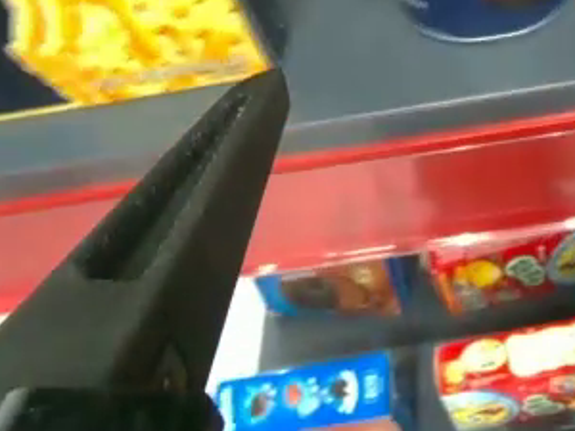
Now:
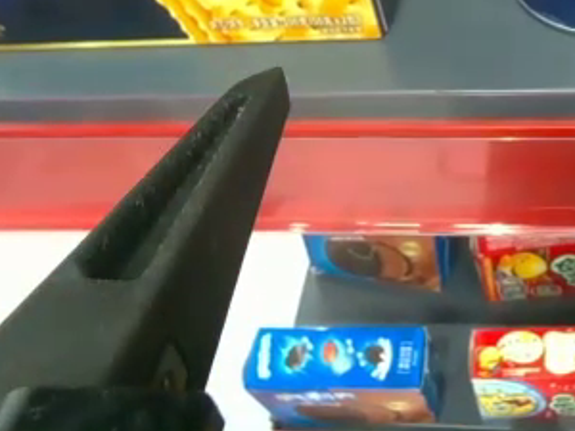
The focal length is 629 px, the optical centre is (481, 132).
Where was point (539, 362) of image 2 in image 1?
[504, 368]
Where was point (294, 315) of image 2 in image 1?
[256, 362]
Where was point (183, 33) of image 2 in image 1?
[63, 98]
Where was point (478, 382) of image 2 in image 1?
[447, 398]
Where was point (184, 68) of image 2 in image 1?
[78, 132]
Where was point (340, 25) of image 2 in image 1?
[225, 68]
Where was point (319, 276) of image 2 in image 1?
[277, 319]
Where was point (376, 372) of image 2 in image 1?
[343, 406]
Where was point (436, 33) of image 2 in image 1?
[325, 62]
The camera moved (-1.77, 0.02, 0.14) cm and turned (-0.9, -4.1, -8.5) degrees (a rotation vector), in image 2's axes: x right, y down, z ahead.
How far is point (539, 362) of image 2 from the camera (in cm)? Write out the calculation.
Match in image 1: (504, 368)
Lens distortion: small
With the camera's turn undone = (504, 368) rotated by (0.9, 4.1, 8.5) degrees = (514, 362)
Parallax in x = 514 - 539 = -25 px
Pixels from centre = 514 - 481 = 33 px
Depth = (focal length * move right - pixels from centre * move ahead) / parallax = (629 * (-1.77) - 33 * 0.14) / (-25) = (-1113.33 - 4.62) / (-25) = -1117.95 / (-25) = 44.7 cm
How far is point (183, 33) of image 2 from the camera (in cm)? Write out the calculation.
Match in image 1: (63, 98)
Lens distortion: small
With the camera's turn undone = (63, 98) rotated by (0.9, 4.1, 8.5) degrees = (134, 34)
Parallax in x = 134 - 183 = -49 px
Pixels from centre = 134 - 481 = -347 px
Depth = (focal length * move right - pixels from centre * move ahead) / parallax = (629 * (-1.77) - (-347) * 0.14) / (-49) = (-1113.33 - (-48.58)) / (-49) = -1064.75 / (-49) = 21.7 cm
